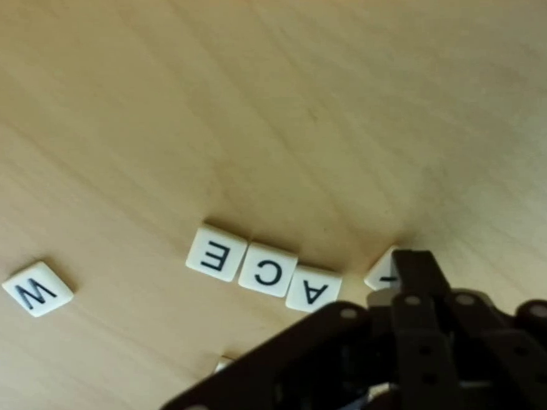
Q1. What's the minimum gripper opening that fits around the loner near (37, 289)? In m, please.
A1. That'd be about 0.019 m.

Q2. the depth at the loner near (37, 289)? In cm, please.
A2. It's 17.4 cm away.

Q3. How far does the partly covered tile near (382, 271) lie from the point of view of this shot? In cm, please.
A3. That's 17.6 cm.

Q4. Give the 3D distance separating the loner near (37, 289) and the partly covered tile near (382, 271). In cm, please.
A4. About 13.1 cm apart.

